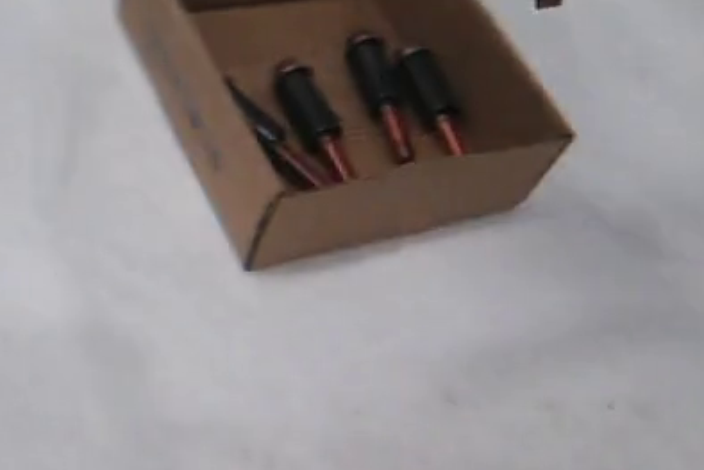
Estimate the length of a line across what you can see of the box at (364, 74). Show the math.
Actual span ≈ 15.9 cm
Endpoints: (169, 118), (509, 42)
Apparent span = √((509 - 169)² + (118 - 42)²) = 348 px
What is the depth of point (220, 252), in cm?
37.4
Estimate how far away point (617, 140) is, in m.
0.475
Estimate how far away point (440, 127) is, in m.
0.433
